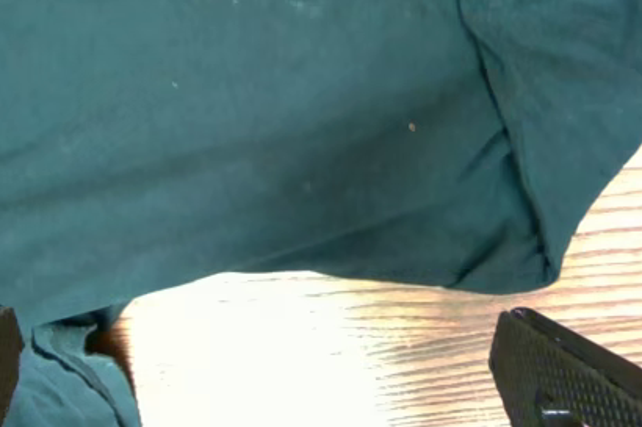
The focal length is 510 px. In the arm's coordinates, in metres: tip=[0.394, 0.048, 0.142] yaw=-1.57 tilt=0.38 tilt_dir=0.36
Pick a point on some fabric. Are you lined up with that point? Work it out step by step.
Fabric: at (282, 69)
Where the gripper would land: (300, 197)
Gap right in the image ≈ -0.010 m
Gap up in the image ≈ 0.061 m
Image right, in the arm's axes = (cos(yaw), sin(yaw)) = (cos(-1.57), sin(-1.57)) = (0.001, -1.000)
Image up, in the arm's axes = (-sin(yaw), cos(yaw)) = (1.000, 0.001)
Move = gap right × image right + gap up × image up = -0.010 × (0.001, -1.000) + 0.061 × (1.000, 0.001) = (0.061, 0.010) m
Goal = tip + move = (0.394, 0.048) + (0.061, 0.010) = (0.455, 0.058) m
Distance to move = √(0.061² + 0.010²) = 0.062 m
Lined up (within 0.02 m)? 0.062 ≥ 0.02, so no
